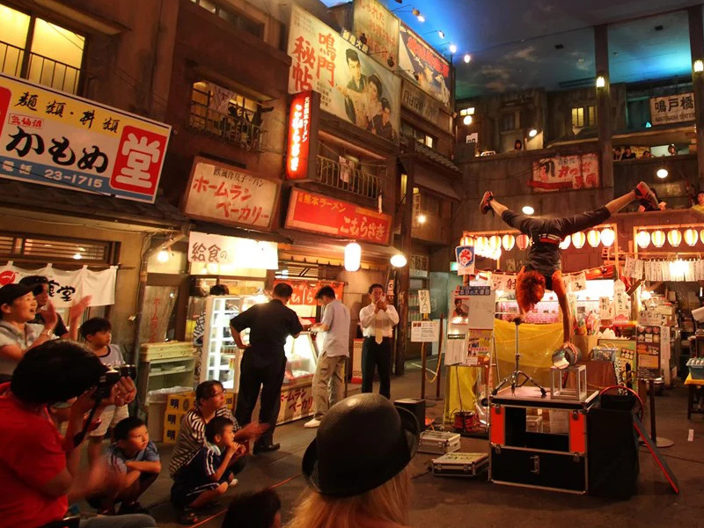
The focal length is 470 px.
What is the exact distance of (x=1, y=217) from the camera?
7.08 metres

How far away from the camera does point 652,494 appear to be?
5711 millimetres

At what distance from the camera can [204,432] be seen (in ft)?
16.9

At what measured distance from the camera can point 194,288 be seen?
9.83m

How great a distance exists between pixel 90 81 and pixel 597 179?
18.4 metres

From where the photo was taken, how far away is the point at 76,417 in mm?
2668

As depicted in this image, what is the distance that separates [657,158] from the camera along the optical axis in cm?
2019

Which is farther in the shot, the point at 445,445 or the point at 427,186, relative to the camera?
the point at 427,186

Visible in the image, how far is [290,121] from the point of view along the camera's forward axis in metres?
11.8

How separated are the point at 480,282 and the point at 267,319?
33.1ft

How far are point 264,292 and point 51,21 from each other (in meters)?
6.05

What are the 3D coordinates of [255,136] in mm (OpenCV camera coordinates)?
(-2298, -3032, 11258)

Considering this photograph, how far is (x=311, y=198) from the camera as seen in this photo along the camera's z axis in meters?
12.1

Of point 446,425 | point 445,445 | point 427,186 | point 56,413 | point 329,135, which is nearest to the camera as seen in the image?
point 56,413

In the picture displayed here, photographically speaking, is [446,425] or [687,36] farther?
[687,36]

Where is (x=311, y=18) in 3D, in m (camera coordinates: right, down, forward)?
(-1.09, -6.71, 12.88)

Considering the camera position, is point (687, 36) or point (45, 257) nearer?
point (45, 257)

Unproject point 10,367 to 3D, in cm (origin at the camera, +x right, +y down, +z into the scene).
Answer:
(-313, 95, 433)

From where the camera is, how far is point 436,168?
793 inches

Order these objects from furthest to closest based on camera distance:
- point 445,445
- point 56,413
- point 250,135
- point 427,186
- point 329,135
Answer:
point 427,186, point 329,135, point 250,135, point 445,445, point 56,413

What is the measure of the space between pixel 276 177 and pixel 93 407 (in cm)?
933

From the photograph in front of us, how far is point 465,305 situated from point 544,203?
11.9 metres

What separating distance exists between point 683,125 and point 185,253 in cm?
2372
